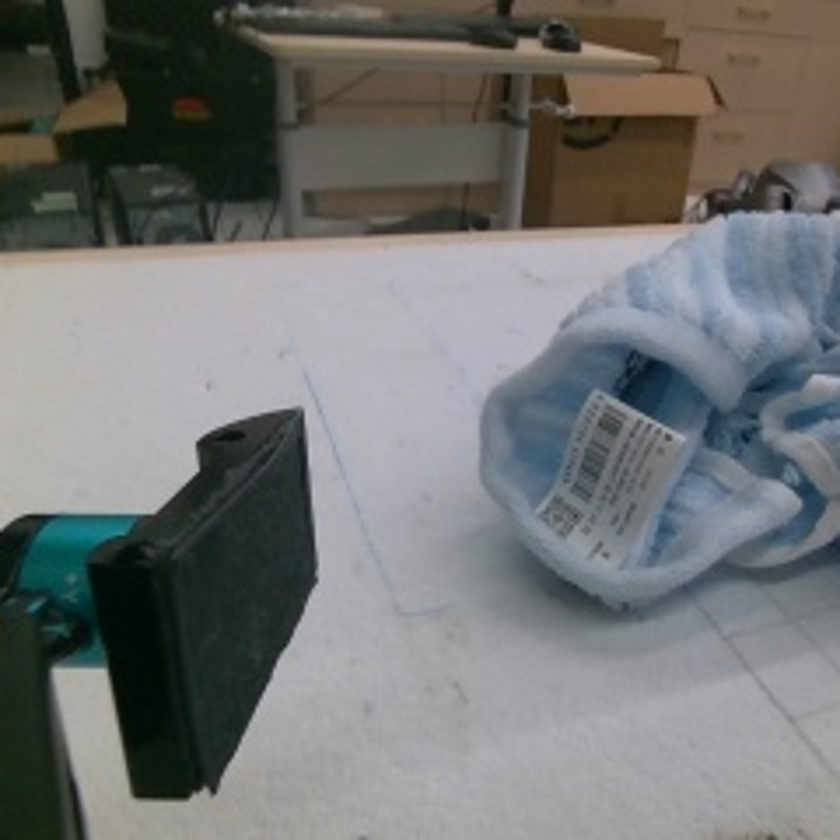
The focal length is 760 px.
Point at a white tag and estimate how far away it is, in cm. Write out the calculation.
Pixel: (600, 505)
Edge pixels: (579, 551), (641, 414)
Span in pixels = √((641 - 579)² + (551 - 414)²) = 150 px
Physical span ≈ 3.5 cm
Distance from the camera = focal length × physical span / span in pixels = 760 × 3.5 / 150 = 17.7 cm
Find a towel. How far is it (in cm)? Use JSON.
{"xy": [673, 432], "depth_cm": 17.2}
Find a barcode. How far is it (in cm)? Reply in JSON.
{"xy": [610, 418], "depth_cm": 17.8}
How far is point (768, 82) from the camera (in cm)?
276.1
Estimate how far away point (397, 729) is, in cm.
15.1
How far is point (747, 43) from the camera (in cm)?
265.5
